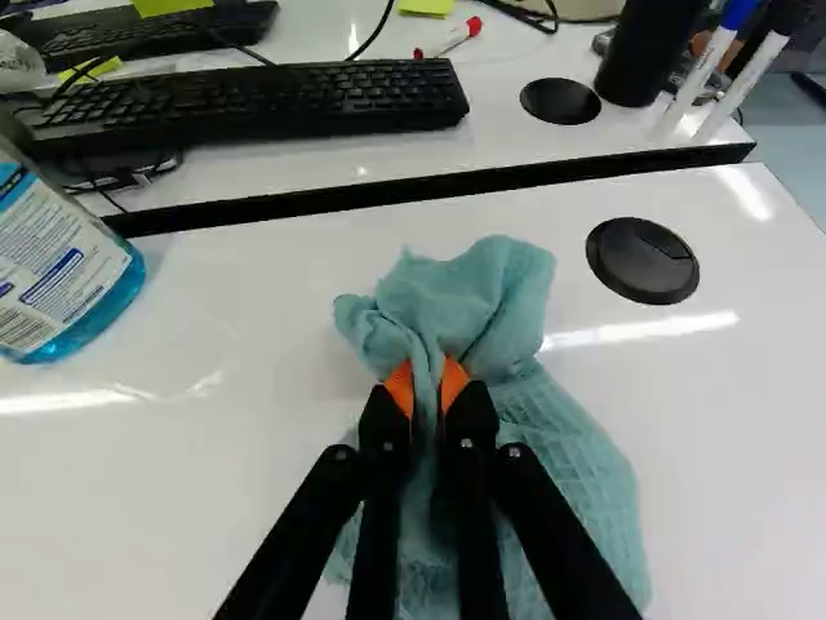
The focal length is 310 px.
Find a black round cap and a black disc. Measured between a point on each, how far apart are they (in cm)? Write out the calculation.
Black round cap: pixel (638, 257), depth ≈ 25.4 cm
Black disc: pixel (555, 100), depth ≈ 34.4 cm
Difference in the image plane ≈ 19.8 cm
Depth difference = 34.4 - 25.4 = 9.0 cm
Total distance = sqrt(difference in the image plane^2 + depth difference^2) = sqrt(19.8^2 + 9.0^2) = 21.7 cm
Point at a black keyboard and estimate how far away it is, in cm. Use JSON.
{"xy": [176, 110], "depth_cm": 29.4}
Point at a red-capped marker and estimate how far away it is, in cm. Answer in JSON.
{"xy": [471, 29], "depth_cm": 40.2}
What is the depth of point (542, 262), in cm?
18.3
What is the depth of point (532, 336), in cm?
18.0
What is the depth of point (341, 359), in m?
0.218
